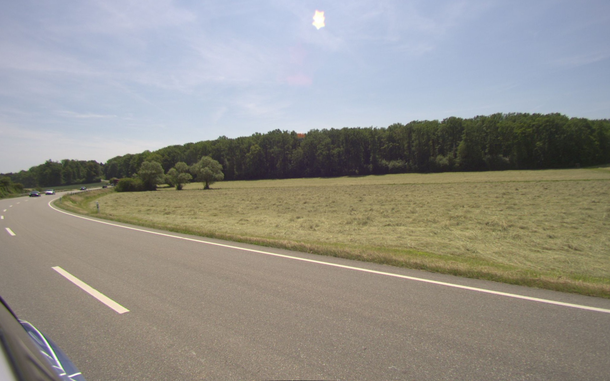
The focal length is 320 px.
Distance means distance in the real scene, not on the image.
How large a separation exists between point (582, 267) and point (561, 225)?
812 cm

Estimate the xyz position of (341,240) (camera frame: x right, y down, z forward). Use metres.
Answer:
(1.69, 2.00, 12.89)

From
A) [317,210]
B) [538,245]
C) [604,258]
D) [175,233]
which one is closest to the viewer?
[604,258]

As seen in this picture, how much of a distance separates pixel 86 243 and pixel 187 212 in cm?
2348

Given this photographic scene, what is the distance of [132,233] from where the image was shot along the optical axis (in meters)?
13.0

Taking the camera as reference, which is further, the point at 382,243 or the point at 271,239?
the point at 271,239

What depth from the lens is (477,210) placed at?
73.7 feet

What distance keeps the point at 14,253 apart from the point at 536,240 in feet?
52.5

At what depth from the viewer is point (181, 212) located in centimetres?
3308

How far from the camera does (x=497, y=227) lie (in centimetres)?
1339

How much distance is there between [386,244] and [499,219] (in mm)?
9432

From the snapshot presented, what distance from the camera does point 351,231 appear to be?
51.3 feet

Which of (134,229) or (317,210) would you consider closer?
(134,229)

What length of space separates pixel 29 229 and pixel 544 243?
2111 centimetres

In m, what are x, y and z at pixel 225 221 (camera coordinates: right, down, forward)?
(-5.73, 2.36, 24.33)

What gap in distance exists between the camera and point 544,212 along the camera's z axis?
19.8 m

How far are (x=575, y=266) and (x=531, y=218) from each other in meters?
11.4

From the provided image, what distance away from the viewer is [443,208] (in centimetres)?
2378

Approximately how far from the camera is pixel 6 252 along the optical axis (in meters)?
8.61

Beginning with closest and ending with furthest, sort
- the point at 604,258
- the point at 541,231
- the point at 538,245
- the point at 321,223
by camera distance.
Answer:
the point at 604,258 < the point at 538,245 < the point at 541,231 < the point at 321,223

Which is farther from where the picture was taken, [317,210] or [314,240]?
[317,210]

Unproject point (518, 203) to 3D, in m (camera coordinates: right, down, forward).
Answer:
(17.43, 1.05, 25.25)

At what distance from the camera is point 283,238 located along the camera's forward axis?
1465 centimetres
